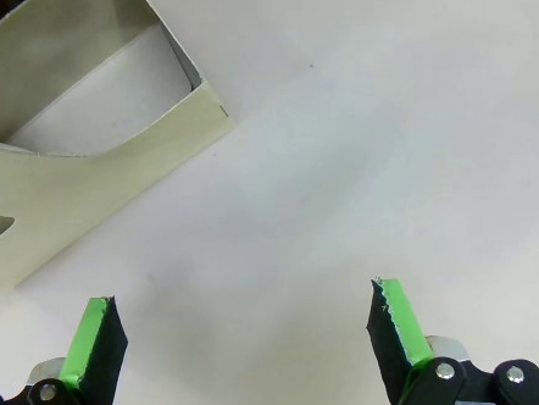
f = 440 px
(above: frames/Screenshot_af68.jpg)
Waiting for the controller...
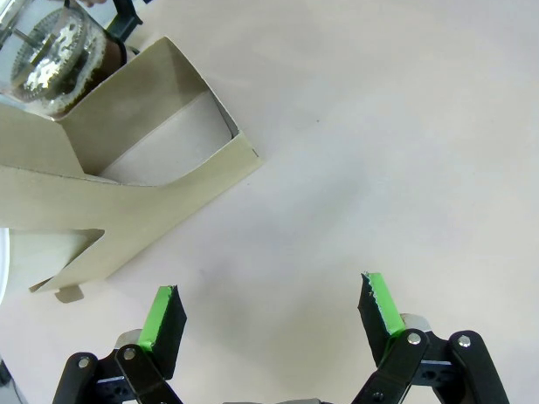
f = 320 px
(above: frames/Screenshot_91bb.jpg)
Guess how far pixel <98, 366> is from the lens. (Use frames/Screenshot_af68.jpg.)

It's 10.9 cm away.

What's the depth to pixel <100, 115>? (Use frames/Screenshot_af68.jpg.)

25.3 cm or so.

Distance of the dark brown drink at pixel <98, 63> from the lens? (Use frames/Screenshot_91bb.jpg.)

Depth: 19.3 cm.

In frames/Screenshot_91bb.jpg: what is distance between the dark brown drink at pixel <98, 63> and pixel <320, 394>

~31.4 cm

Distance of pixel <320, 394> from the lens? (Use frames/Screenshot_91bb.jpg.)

Roughly 22.9 cm from the viewpoint.

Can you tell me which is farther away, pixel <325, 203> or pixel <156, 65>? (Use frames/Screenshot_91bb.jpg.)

My answer is pixel <325, 203>.

